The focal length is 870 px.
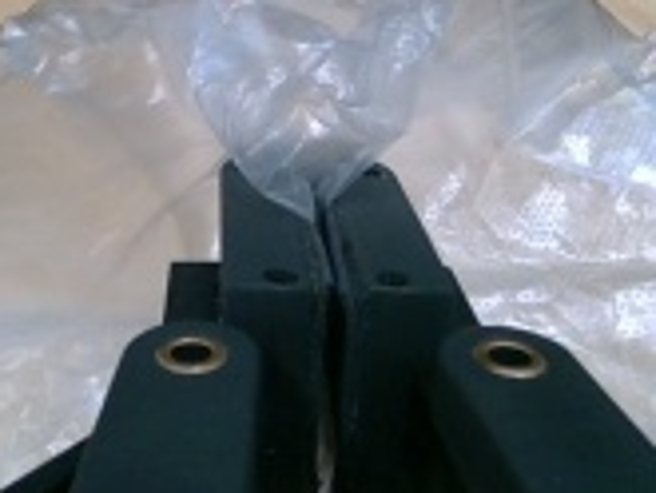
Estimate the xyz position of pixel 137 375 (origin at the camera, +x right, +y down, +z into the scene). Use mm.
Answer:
(-15, 10, 67)

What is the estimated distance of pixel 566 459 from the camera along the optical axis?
2.45 inches

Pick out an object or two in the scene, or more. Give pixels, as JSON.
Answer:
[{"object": "plastic bag", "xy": [415, 21]}]

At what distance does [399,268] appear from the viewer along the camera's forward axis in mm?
82

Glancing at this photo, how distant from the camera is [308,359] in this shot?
3.17 inches

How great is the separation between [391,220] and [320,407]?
2.1 centimetres

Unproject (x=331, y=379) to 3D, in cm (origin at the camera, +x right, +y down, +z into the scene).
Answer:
(0.0, 1.3, 8.5)

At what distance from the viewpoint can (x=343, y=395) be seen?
82mm

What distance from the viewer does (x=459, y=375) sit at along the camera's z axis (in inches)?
2.81

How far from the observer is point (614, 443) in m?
0.064

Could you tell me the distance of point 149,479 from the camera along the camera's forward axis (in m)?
0.056

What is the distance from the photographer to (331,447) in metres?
0.084
